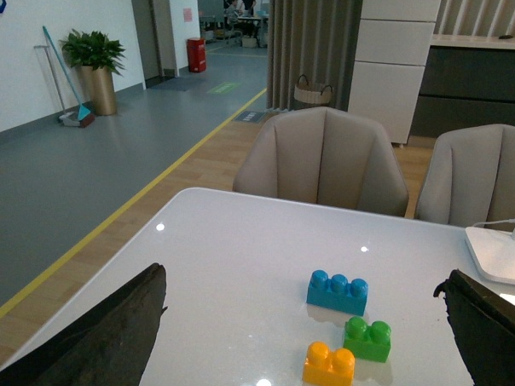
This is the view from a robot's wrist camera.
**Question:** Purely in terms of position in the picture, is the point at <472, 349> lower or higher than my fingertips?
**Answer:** In the picture, the point at <472, 349> appears lower than the fingertips.

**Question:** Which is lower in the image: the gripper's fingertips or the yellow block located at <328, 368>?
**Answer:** The yellow block located at <328, 368> is lower in the image.

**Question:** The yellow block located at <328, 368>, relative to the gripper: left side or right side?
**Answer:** Right.

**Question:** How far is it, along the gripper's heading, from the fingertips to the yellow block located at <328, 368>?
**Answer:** Still 19.1 centimeters.

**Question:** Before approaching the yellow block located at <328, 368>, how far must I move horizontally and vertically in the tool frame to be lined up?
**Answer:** It's 6.4 centimeters to the right and 32.3 centimeters down.

